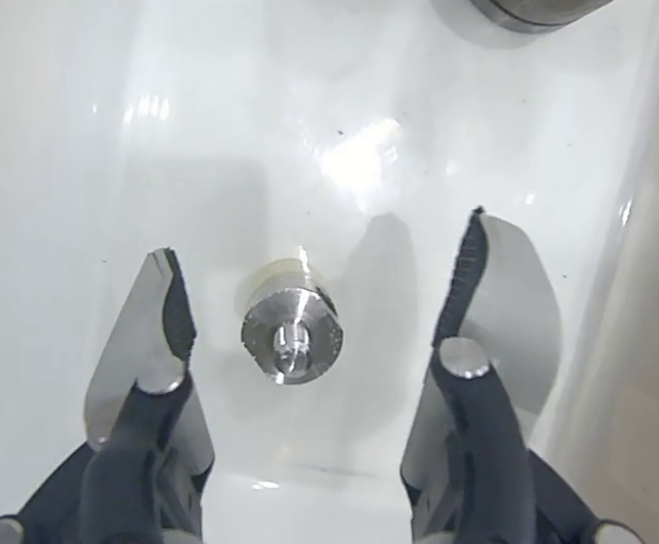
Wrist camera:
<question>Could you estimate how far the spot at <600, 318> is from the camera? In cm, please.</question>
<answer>~17.2 cm</answer>
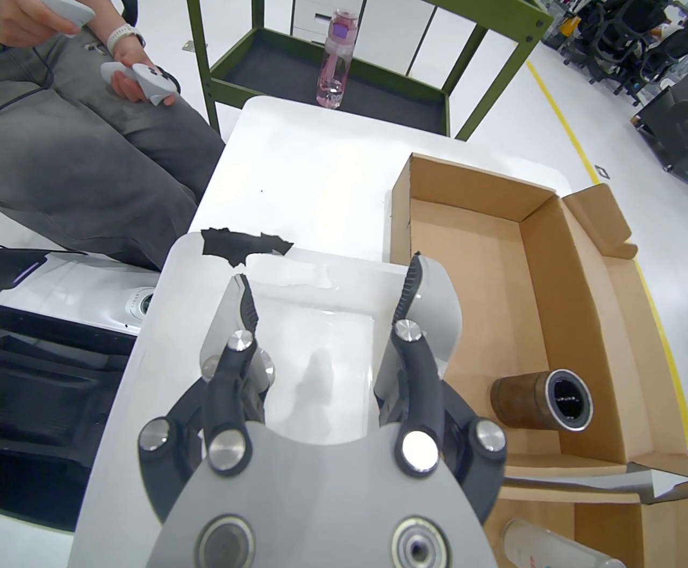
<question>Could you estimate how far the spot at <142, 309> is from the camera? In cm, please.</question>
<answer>~46.5 cm</answer>
